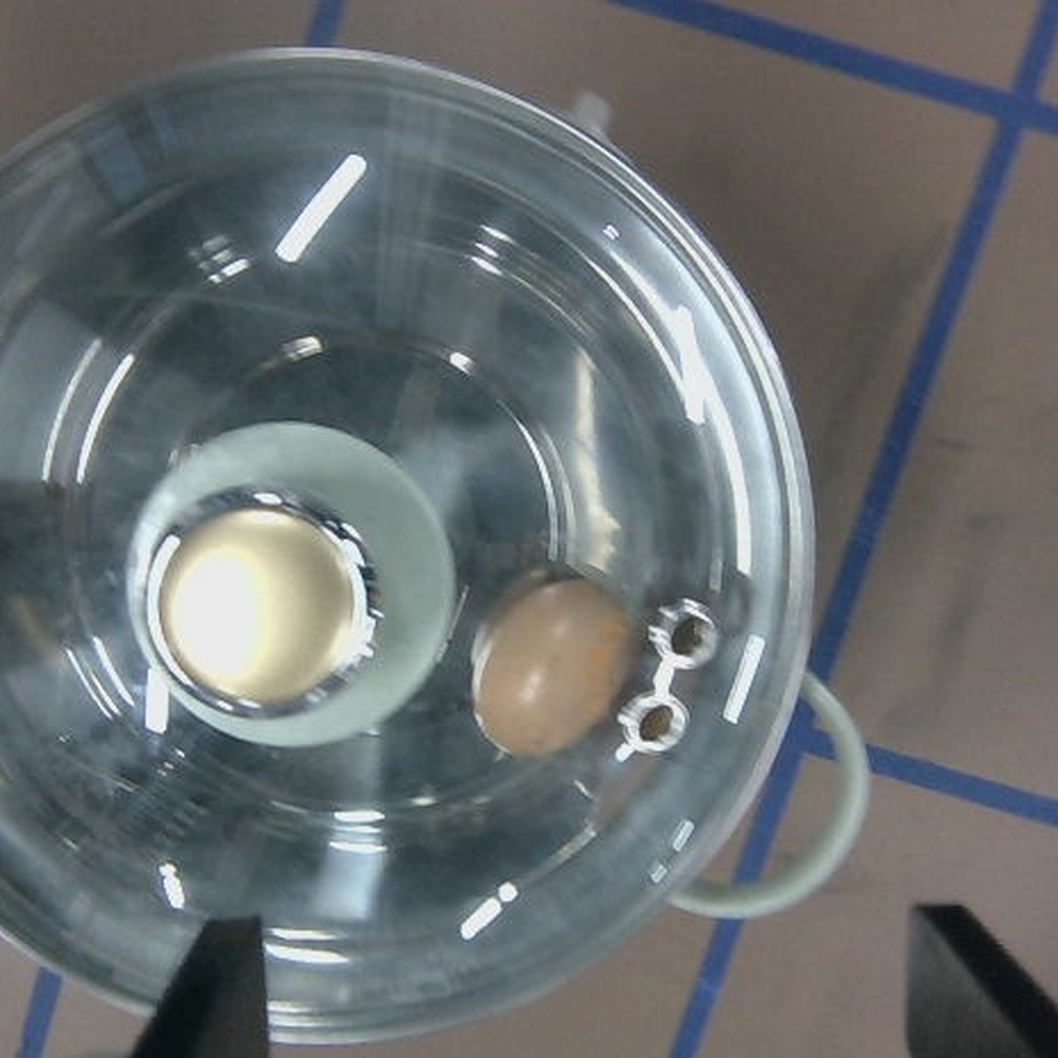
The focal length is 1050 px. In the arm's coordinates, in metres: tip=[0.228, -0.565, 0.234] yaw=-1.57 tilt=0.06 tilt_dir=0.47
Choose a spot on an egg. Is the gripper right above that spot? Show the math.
Egg: pixel (551, 658)
Going straight down, the gripper lands at: (556, 717)
Error right in the image ~ -0.001 m
Error up in the image ~ 0.018 m
Image right, in the arm's axes = (cos(yaw), sin(yaw)) = (cos(-1.57), sin(-1.57)) = (0.001, -1.000)
Image up, in the arm's axes = (-sin(yaw), cos(yaw)) = (1.000, 0.001)
Move = error right * image right + error up * image up = -0.001 * (0.001, -1.000) + 0.018 * (1.000, 0.001) = (0.018, 0.001) m
Target = tip + move = (0.228, -0.565) + (0.018, 0.001) = (0.246, -0.564) m
Distance to move = sqrt(0.018**2 + 0.001**2) = 0.018 m
Lined up (within 0.02 m)? 0.018 < 0.02, so yes
